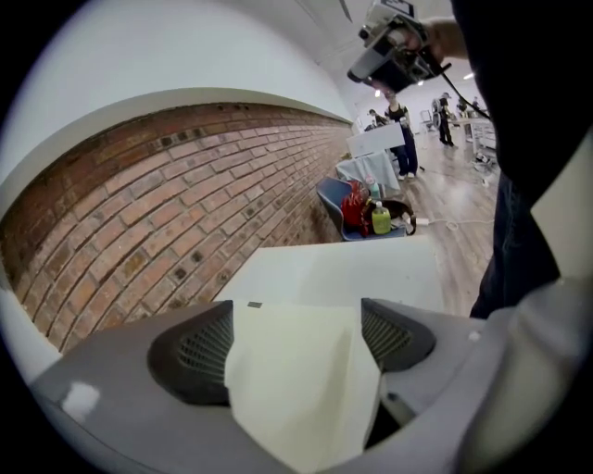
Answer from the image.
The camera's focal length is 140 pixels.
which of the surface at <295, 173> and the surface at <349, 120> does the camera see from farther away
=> the surface at <349, 120>
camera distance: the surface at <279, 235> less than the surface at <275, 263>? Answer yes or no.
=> no
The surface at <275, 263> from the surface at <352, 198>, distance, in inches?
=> roughly 25.6 in
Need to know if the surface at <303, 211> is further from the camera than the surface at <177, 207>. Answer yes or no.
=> yes
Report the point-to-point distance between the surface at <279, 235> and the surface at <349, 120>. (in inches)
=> roughly 145.4 in
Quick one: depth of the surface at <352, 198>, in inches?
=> roughly 32.9 in
